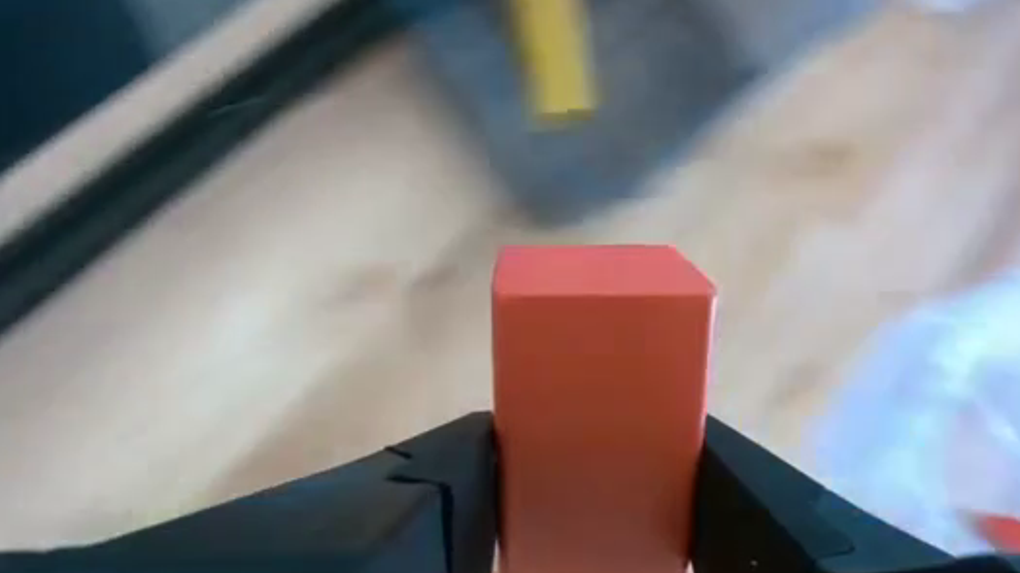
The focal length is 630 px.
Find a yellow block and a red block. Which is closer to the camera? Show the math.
Yellow block: at (566, 70), depth ≈ 29.5 cm
Red block: at (605, 309), depth ≈ 7.7 cm
Depths: 7.7 < 29.5
Closer: red block
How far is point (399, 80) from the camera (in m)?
0.299
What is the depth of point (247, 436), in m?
0.262
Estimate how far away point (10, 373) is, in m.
0.238
